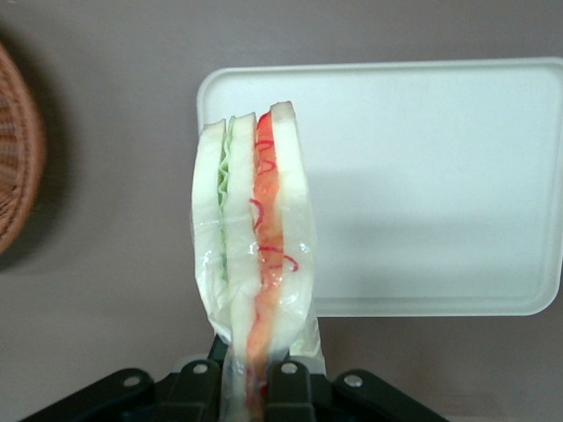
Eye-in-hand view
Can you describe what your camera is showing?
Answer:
A black gripper is at the bottom of the view by a plastic-wrapped sandwich with white bread and red and green layers, with a white tray to the right and part of a brown wicker item at the left edge, all on a grey surface.
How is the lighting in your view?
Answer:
Somewhat dim, with soft shadows.
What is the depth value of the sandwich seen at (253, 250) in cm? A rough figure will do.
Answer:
13 cm
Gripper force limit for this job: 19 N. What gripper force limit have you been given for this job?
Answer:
The gripper force limit is 19 N.
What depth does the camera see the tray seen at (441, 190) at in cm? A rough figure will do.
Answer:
40 cm
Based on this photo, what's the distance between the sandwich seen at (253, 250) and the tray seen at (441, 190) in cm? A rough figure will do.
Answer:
33 cm
